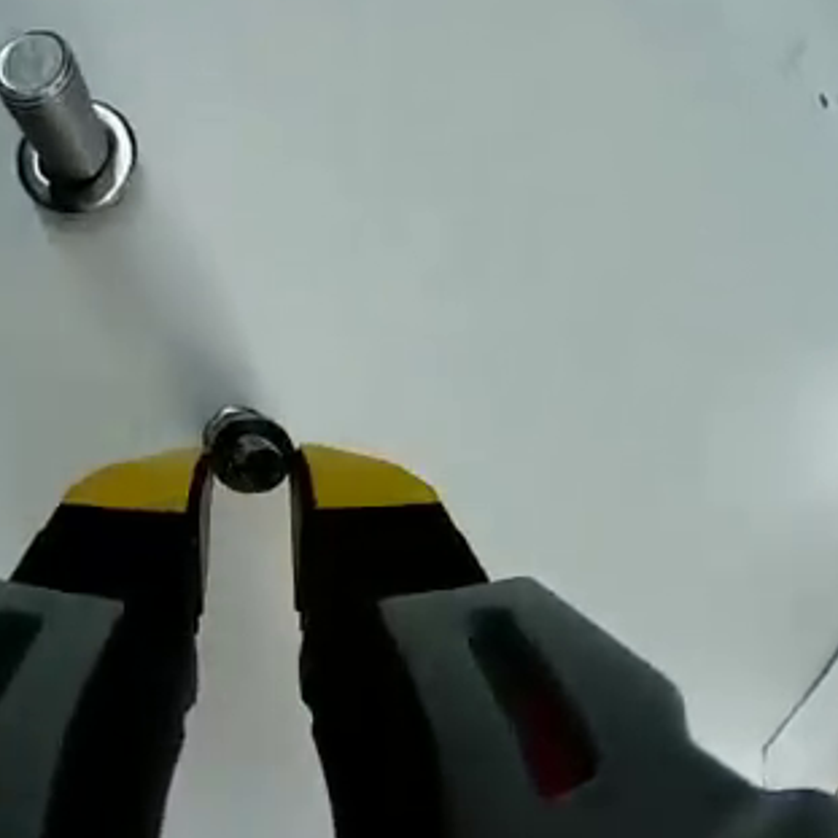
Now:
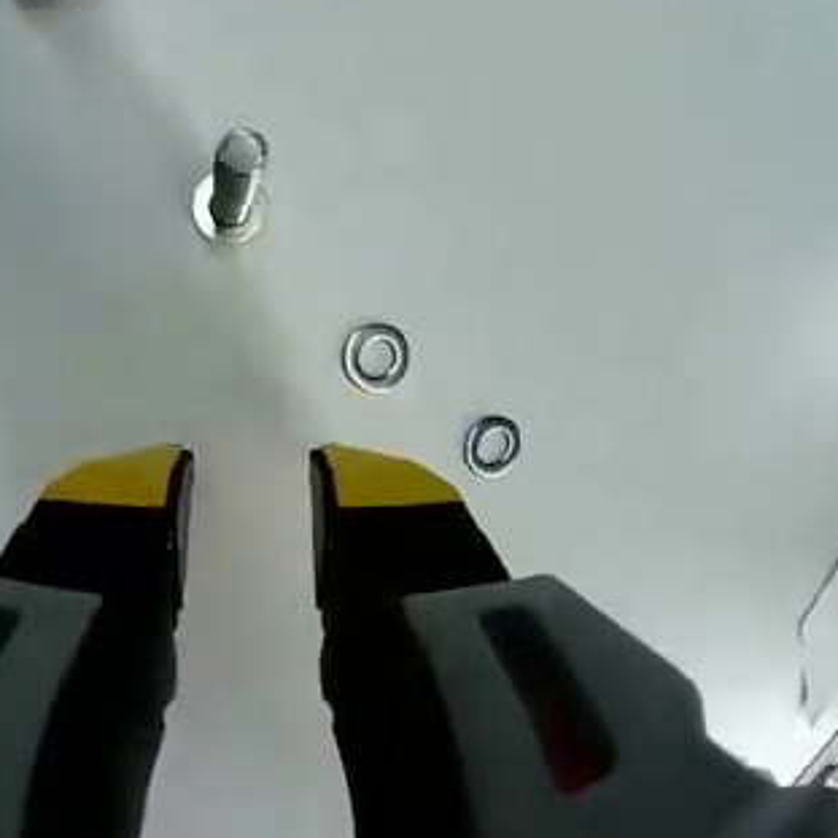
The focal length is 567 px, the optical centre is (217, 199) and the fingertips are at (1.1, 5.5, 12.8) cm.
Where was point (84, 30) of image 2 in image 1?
[107, 246]
